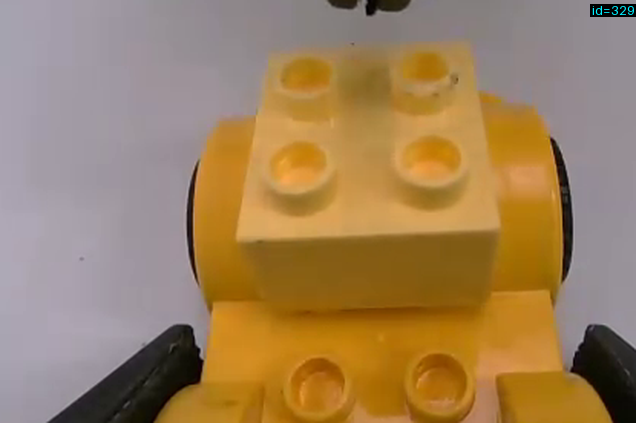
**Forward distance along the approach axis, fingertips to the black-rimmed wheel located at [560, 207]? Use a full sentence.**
The along-axis distance from the fingertips to the black-rimmed wheel located at [560, 207] works out to 5 mm.

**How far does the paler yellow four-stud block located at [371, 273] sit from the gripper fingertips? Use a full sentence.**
The distance separating the paler yellow four-stud block located at [371, 273] from the fingertips is 24 mm.

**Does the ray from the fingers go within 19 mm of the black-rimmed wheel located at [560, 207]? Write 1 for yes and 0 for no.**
0

